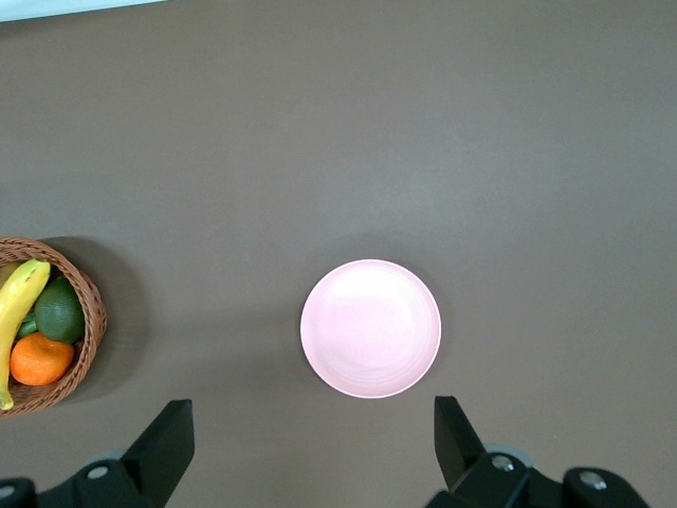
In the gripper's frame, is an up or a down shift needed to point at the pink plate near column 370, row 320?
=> Down
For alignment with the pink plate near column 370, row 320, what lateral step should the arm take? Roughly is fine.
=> Right by 2 inches
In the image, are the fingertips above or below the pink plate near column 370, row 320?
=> Below
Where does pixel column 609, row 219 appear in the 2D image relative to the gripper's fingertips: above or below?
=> Above
